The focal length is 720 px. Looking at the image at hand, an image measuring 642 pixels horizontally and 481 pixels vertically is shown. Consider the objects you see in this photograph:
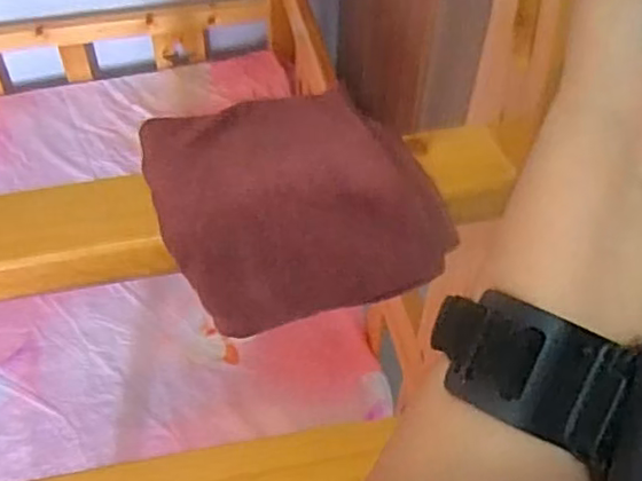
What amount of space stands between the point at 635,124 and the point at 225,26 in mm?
1590

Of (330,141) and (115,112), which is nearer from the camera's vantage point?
(330,141)

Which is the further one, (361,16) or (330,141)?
(361,16)

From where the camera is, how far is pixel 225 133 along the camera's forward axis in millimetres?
420

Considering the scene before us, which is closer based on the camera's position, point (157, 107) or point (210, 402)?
point (210, 402)

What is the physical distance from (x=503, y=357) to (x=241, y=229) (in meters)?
0.191

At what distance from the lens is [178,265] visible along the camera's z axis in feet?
1.288

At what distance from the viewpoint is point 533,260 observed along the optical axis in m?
0.227

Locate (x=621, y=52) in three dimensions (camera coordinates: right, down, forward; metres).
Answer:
(0.092, -0.058, 0.224)

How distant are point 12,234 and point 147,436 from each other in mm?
828

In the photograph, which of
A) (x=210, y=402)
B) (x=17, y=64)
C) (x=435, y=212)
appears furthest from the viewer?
(x=17, y=64)

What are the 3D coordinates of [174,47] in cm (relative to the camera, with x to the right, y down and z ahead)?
(-34.9, -46.2, 170.9)

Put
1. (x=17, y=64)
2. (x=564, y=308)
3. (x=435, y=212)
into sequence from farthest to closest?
(x=17, y=64) > (x=435, y=212) > (x=564, y=308)

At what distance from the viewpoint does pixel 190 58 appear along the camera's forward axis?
1731 millimetres

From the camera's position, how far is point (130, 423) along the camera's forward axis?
1.179m

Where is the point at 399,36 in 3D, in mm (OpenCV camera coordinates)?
(154, -402, 1420)

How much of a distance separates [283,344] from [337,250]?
0.878m

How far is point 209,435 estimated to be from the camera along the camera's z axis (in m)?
1.170

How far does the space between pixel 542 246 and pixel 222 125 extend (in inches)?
9.72

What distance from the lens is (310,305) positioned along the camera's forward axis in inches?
15.68

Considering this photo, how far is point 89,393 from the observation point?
1.206m

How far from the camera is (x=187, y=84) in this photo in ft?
5.538

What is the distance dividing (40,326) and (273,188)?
3.422ft
